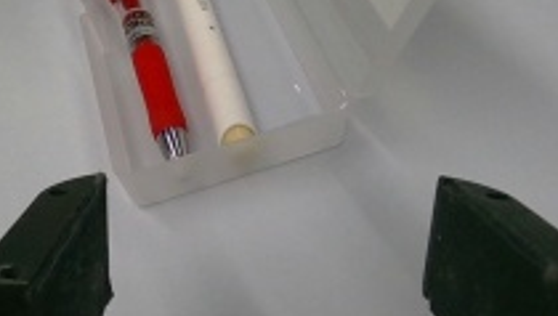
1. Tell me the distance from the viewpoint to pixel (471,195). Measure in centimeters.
~9.5 centimeters.
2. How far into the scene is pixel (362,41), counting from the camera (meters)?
~0.170 meters.
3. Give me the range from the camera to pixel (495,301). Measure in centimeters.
~8.5 centimeters.
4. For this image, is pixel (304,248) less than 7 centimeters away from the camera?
No.
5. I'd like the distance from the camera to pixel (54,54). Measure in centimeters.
~21.4 centimeters.
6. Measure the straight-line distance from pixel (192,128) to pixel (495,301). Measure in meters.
~0.125 meters.
